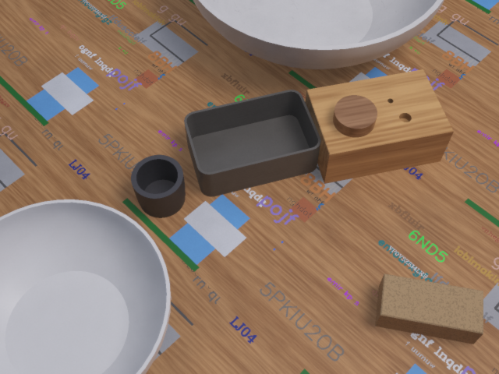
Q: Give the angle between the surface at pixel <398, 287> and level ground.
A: Around 0 degrees
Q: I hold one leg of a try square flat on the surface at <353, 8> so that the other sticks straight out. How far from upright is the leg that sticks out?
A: Around 0 degrees
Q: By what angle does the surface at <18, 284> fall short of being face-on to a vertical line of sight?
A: Around 33 degrees
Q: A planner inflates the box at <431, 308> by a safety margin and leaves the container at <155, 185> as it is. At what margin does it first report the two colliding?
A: Around 7 inches
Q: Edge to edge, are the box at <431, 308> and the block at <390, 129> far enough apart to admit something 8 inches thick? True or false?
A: False
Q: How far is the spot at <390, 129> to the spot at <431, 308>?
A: Around 6 inches
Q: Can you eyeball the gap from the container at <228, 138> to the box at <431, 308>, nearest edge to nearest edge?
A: Around 5 inches
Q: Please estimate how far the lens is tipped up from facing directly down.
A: Around 32 degrees
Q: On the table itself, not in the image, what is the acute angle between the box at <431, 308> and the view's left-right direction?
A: Around 11 degrees
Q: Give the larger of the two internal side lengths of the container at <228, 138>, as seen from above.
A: Around 4 inches
